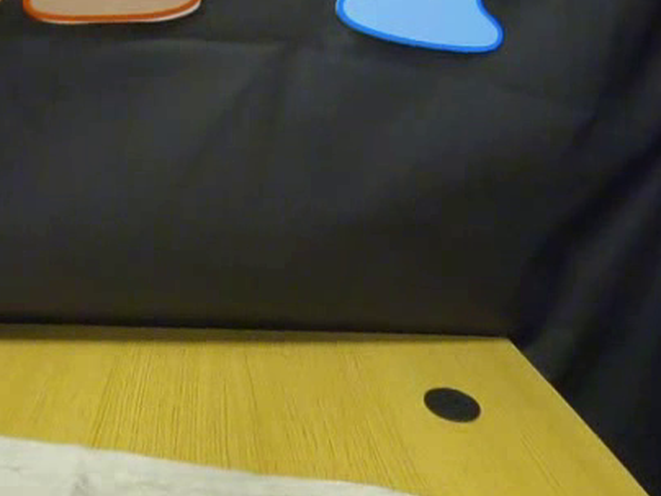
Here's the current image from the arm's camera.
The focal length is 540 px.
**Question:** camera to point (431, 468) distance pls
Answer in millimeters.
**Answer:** 339mm.

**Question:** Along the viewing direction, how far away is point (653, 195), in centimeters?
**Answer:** 55.1cm.

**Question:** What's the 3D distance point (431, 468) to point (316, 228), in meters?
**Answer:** 0.269m.

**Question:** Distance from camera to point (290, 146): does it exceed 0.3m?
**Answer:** Yep.

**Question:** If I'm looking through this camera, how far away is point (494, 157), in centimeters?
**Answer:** 50.6cm.

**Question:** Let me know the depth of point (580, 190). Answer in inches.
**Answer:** 21.1in.

